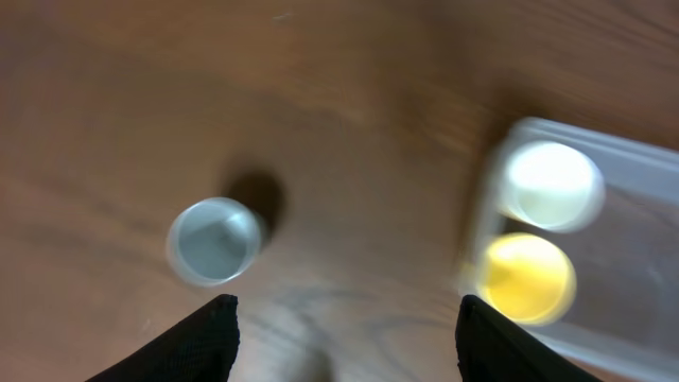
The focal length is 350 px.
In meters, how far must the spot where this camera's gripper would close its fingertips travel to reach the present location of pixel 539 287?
0.28

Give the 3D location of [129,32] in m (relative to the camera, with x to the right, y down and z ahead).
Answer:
(-0.270, -0.200, 0.422)

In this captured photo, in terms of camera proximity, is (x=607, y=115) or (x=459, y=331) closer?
(x=459, y=331)

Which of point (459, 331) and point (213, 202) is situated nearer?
point (459, 331)

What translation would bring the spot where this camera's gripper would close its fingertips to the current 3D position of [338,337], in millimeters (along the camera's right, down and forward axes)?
(-10, 127, 293)

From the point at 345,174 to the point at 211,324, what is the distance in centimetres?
32.5

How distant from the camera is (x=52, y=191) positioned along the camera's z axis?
1.353 feet

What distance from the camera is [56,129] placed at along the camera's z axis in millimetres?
417

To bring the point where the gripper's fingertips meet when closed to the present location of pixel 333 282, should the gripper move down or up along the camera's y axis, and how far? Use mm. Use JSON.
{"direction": "down", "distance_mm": 66}

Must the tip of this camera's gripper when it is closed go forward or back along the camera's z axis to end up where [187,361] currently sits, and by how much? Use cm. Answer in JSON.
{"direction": "back", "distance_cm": 2.6}

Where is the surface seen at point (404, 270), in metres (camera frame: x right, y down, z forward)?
(0.063, 0.084, 0.389)

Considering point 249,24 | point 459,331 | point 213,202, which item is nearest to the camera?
point 459,331

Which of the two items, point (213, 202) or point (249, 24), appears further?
point (249, 24)

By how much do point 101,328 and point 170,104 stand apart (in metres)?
0.28

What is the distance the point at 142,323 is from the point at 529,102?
515mm

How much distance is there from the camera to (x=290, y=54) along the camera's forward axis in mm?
412

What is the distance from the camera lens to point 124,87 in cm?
41.7

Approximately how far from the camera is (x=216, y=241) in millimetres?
386

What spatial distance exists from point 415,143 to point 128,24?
38.1cm

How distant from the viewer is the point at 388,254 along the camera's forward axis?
0.39 meters

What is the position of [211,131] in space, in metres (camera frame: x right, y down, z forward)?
(-0.162, -0.075, 0.409)

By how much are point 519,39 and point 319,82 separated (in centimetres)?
23.8

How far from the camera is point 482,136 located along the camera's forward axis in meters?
0.40

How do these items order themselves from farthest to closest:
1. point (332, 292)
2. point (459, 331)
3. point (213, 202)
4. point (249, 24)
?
point (249, 24)
point (332, 292)
point (213, 202)
point (459, 331)

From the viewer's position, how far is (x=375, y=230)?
1.291ft

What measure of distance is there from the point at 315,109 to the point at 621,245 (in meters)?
0.38

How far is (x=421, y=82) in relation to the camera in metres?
0.40
